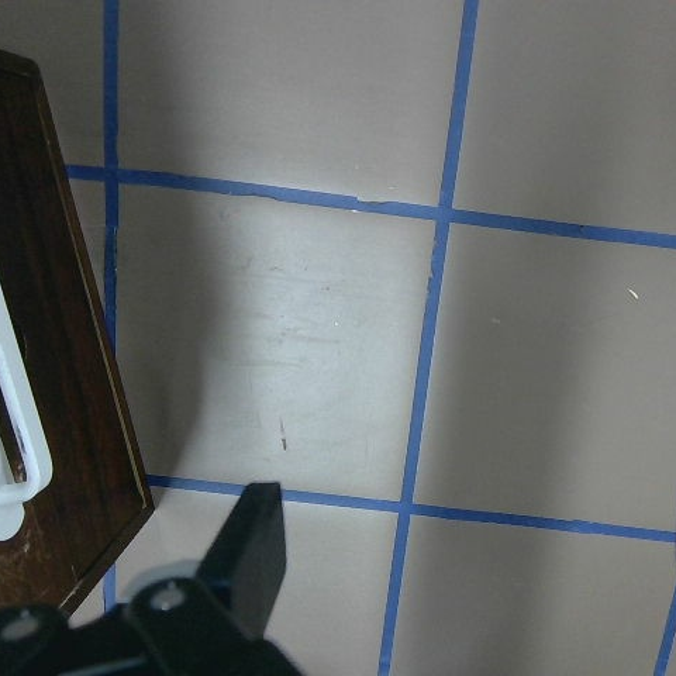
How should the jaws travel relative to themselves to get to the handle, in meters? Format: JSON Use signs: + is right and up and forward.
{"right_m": -0.241, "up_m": -0.083, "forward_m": 0.164}
